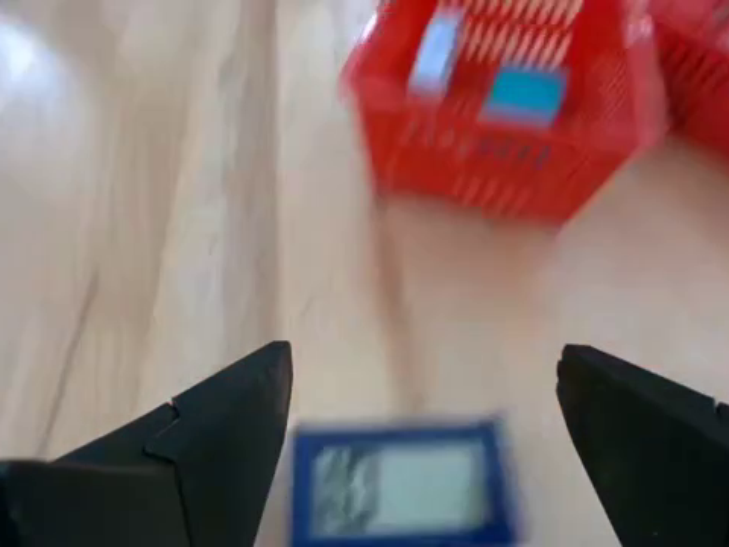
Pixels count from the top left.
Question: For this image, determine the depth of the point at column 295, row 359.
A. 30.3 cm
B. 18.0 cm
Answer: B

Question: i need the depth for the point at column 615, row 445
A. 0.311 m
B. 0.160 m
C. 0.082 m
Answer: C

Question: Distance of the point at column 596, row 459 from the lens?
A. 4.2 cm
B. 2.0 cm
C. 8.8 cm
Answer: C

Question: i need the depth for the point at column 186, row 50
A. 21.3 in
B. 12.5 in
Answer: B

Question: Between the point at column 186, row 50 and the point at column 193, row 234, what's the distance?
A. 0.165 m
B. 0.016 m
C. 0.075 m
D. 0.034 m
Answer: A

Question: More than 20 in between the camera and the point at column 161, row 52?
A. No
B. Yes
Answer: A

